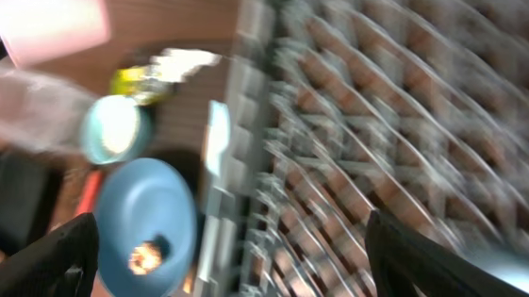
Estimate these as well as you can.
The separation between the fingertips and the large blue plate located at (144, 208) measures 43.4 cm.
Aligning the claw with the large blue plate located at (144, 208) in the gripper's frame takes 14.7 cm to the left and 25.5 cm down.
